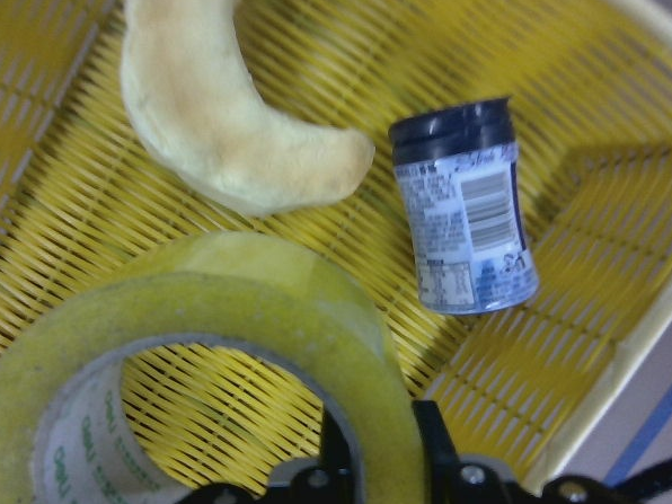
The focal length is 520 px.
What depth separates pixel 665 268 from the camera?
18.6 cm

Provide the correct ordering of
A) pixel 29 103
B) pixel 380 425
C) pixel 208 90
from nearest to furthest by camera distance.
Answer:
1. pixel 380 425
2. pixel 208 90
3. pixel 29 103

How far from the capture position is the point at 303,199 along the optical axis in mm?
210

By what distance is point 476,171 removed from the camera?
189 millimetres

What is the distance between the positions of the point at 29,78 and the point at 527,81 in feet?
0.683

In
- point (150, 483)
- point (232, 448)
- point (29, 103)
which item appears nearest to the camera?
point (150, 483)

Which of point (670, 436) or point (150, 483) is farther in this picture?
point (670, 436)

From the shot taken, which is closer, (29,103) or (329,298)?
(329,298)

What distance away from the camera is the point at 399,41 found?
0.742 feet

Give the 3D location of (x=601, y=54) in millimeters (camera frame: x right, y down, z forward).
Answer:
(97, -72, 189)

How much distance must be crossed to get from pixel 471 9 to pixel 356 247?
111mm

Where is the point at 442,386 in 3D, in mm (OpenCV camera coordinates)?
(52, 65, 254)

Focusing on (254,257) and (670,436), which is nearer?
(254,257)

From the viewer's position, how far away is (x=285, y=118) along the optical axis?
20.7cm

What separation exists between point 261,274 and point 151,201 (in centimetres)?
14.1

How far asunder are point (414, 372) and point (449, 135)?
122 mm

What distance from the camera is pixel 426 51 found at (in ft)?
0.746

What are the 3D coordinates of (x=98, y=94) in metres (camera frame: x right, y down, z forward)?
(-0.106, -0.070, 0.232)

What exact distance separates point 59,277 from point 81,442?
121 mm

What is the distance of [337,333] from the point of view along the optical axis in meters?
0.119

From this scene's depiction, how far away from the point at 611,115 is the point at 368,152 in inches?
3.87

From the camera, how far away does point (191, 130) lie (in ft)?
0.636

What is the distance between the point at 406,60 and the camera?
22.8cm
